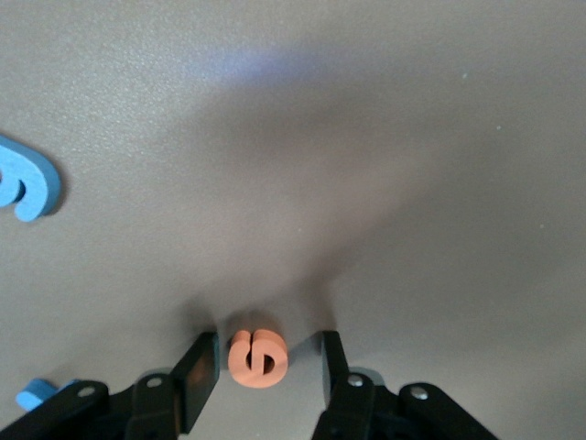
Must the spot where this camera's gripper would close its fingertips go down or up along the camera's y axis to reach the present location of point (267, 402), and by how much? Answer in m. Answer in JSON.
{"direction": "down", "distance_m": 0.025}

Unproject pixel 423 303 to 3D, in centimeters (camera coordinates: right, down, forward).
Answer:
(5.5, 3.5, 15.2)

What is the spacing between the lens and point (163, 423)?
0.089 meters

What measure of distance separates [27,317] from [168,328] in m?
0.058

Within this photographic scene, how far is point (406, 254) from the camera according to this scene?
0.473ft

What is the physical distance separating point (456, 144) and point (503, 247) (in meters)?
0.049

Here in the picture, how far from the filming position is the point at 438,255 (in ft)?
0.476

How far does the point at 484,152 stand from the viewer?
0.133 m

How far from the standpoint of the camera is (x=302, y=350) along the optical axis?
15.6cm

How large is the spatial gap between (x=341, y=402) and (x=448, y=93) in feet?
0.359

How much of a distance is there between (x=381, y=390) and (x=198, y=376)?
0.065m

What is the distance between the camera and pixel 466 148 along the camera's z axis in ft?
0.433

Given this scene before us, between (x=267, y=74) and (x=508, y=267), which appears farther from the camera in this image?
(x=508, y=267)

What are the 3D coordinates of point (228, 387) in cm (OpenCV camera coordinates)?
(-3.0, 7.5, 16.0)

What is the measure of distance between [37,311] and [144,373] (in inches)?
2.01

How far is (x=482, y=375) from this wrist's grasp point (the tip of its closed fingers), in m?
0.100

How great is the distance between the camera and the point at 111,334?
0.149 m

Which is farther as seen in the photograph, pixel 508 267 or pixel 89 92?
pixel 508 267

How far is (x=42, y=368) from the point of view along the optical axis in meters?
0.153

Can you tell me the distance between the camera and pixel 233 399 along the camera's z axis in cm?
16.3

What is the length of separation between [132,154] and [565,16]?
15.8cm

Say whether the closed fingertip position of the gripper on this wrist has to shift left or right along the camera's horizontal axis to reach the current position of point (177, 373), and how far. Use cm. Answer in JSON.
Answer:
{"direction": "left", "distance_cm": 3.0}

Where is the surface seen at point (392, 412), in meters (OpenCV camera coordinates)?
(0.030, 0.058, 0.107)

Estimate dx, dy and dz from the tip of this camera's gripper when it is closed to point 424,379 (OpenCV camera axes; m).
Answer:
(0.071, 0.014, 0.001)

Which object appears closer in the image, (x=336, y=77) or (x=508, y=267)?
(x=336, y=77)
